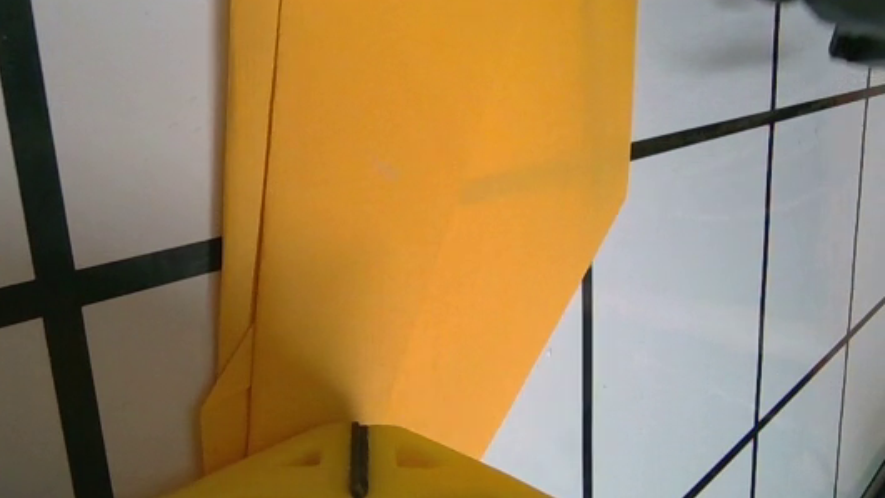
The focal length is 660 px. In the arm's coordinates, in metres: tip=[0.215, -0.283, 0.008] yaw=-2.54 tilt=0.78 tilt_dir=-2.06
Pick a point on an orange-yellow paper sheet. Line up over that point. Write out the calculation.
Orange-yellow paper sheet: at (435, 10)
Where the gripper would land: (344, 450)
Gap right in the image ≈ 0.018 m
Gap up in the image ≈ 0.064 m
Image right, in the arm's axes = (cos(yaw), sin(yaw)) = (cos(-2.54), sin(-2.54)) = (-0.824, -0.566)
Image up, in the arm's axes = (-sin(yaw), cos(yaw)) = (0.566, -0.824)
Move = gap right × image right + gap up × image up = 0.018 × (-0.824, -0.566) + 0.064 × (0.566, -0.824) = (0.021, -0.063) m
New position = tip + move = (0.215, -0.283) + (0.021, -0.063) = (0.236, -0.346) m
Distance to move = √(0.021² + (-0.063)²) = 0.066 m
Lined up before the move (within 0.02 m)? 0.066 ≥ 0.02, so no
